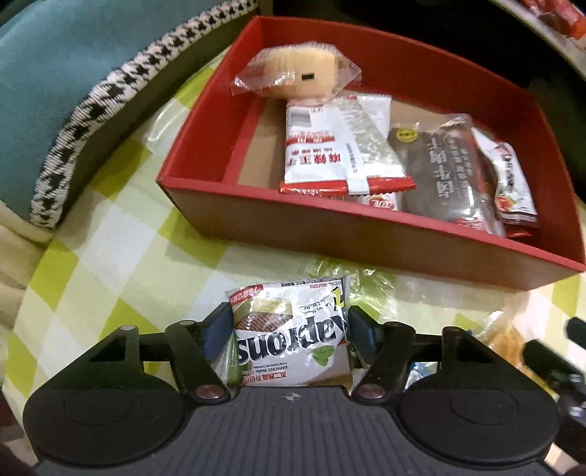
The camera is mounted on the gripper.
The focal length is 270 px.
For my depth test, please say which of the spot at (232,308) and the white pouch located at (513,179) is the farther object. Of the spot at (232,308) and the white pouch located at (513,179), the more distant from the viewpoint is the white pouch located at (513,179).
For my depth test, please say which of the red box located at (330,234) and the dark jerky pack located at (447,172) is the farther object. Of the red box located at (330,234) and the dark jerky pack located at (447,172), the more distant from the viewpoint is the dark jerky pack.
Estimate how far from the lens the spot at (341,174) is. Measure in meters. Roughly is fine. The spot at (341,174) sits 0.12 m from the camera.
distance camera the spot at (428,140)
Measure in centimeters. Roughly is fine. Relative to the camera, the spot at (428,140) sits at a depth of 19 cm.
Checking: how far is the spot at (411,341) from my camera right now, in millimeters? The z-distance from the camera to the spot at (411,341) is 86 mm.
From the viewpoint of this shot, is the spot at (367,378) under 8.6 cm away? yes
